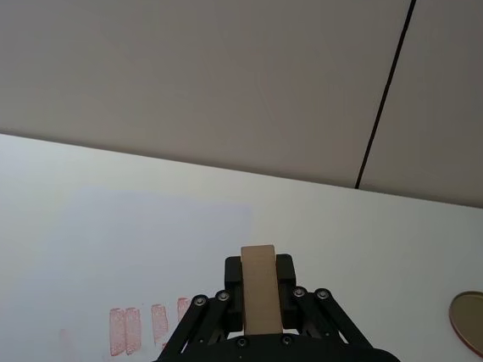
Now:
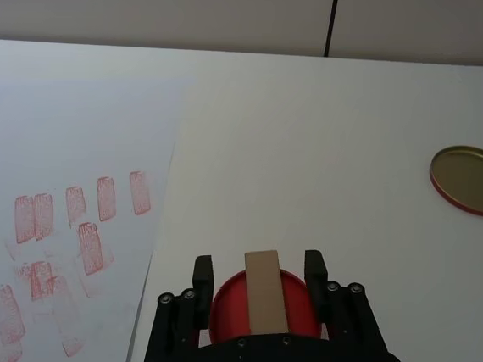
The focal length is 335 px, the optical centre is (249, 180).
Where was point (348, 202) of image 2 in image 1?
[382, 339]
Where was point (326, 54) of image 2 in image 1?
[357, 186]
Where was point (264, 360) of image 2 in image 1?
on the gripper
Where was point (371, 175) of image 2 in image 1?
[400, 313]
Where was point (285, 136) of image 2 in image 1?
[327, 269]
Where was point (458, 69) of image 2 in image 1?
[471, 213]
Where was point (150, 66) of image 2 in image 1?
[213, 192]
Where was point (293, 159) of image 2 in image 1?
[335, 293]
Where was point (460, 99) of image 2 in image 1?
[473, 244]
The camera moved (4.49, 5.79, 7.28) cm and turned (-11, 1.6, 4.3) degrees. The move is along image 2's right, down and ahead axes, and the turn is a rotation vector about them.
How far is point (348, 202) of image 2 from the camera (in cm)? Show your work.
Same point in image 1: (382, 339)
Lens distortion: small
Corrected for the turn = (382, 339) rotated by (11, -1.6, -4.3) degrees = (371, 256)
Parallax in y = 256 − 202 = 54 px
Pixels from centre = 256 − 180 = 76 px
Depth = (focal length × move down − pixels from centre × move ahead) ÷ parallax = (335 × 5.79 − 76 × 7.28) ÷ 54 = (1939.65 − 553.28) ÷ 54 = 1386.37 ÷ 54 = 25.7 cm
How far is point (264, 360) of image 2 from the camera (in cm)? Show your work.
Same point in image 1: it moves with the camera, so can't triangulate
Estimated depth ≈ 10.1 cm
